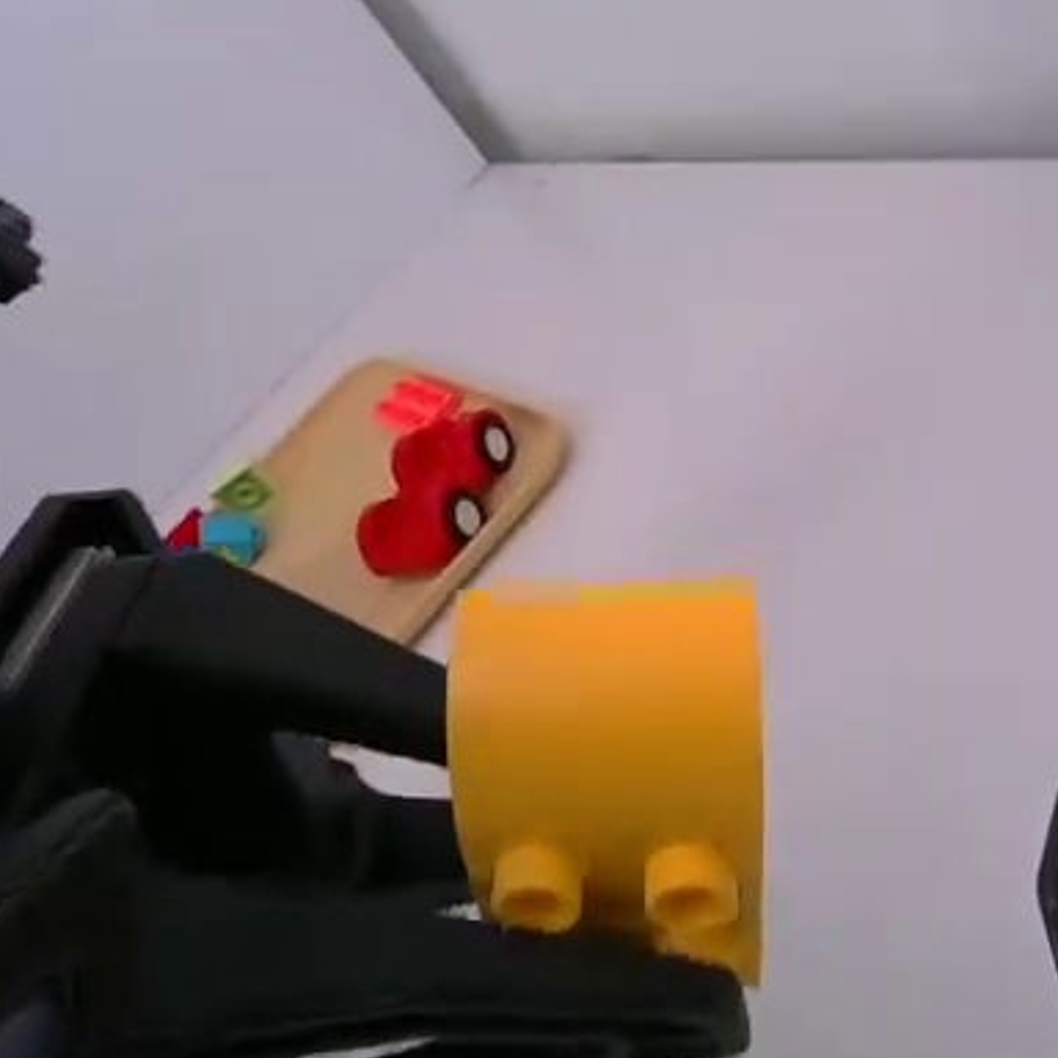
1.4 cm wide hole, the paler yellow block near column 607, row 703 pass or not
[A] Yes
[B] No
[B]
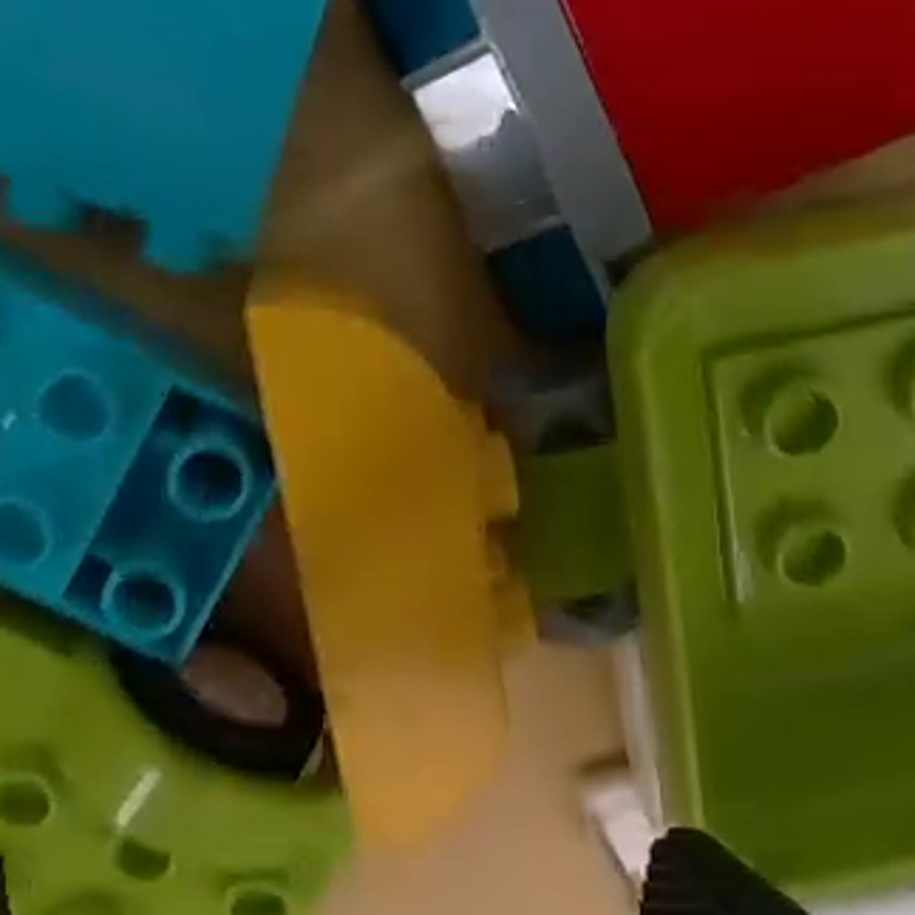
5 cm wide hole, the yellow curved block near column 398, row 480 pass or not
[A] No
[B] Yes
[B]
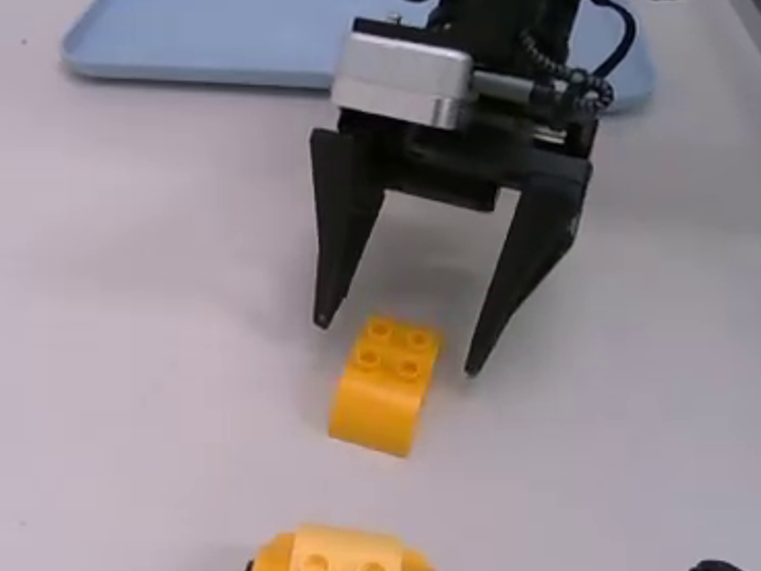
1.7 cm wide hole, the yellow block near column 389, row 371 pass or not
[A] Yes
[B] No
[B]
